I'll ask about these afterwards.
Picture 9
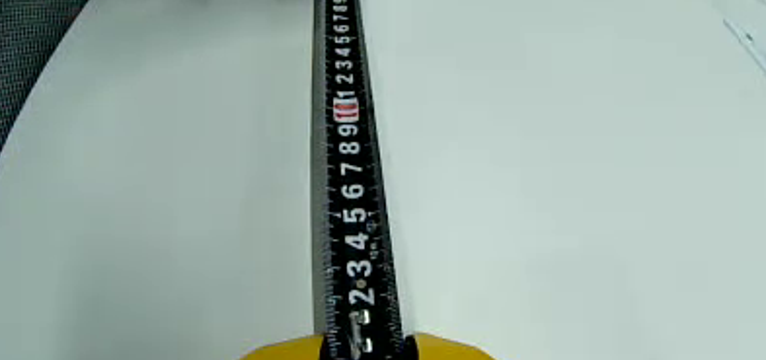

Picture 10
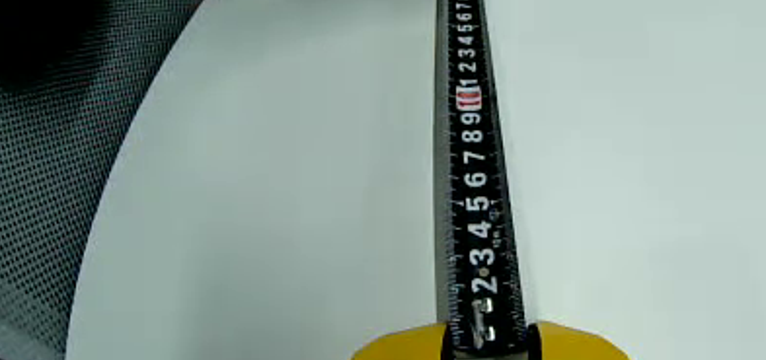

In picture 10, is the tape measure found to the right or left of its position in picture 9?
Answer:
right
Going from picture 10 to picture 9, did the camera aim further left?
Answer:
no
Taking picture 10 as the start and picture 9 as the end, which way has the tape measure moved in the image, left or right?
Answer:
left
